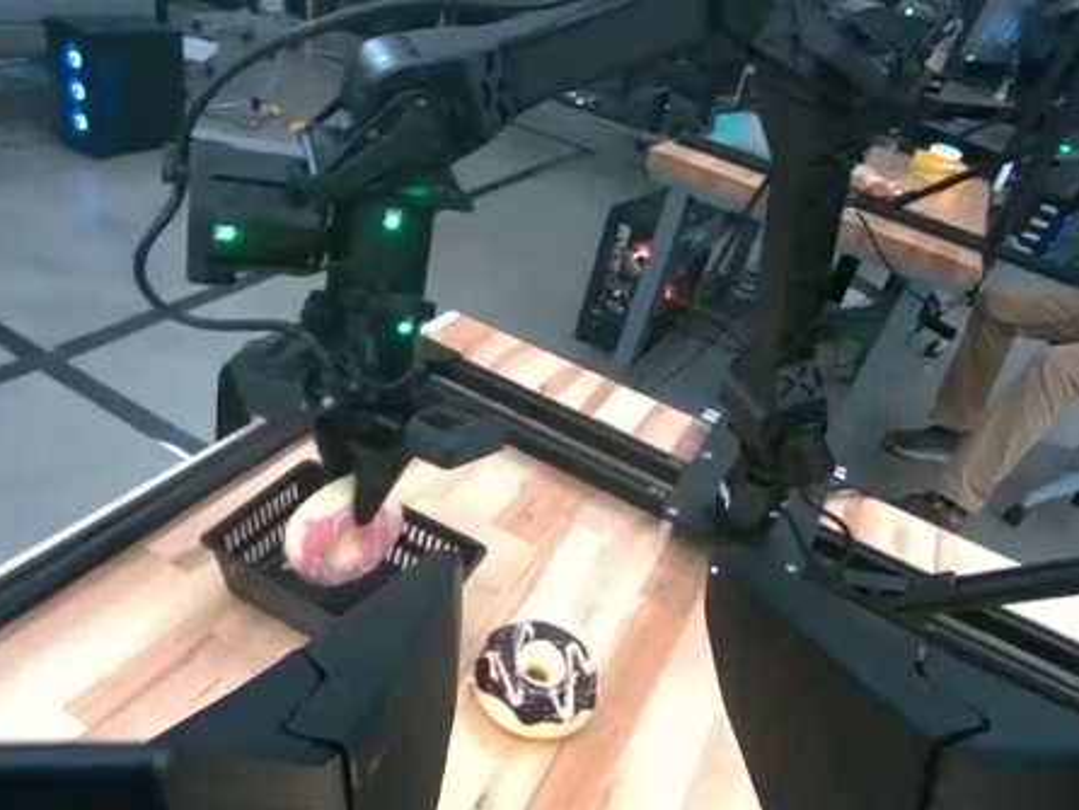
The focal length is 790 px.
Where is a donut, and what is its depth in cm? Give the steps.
Position in the image: (535, 675)
Edge pixels: (472, 680), (596, 680)
Size in the image = 596 - 472 = 124 px
Actual size ≈ 7.9 cm
Depth = focal length × actual size / size in the image = 790 × 7.9 / 124 = 50.3 cm
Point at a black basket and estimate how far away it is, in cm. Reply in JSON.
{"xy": [245, 540], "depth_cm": 53.6}
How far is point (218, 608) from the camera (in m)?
0.524
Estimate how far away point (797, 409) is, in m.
0.594
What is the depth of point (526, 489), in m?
0.701
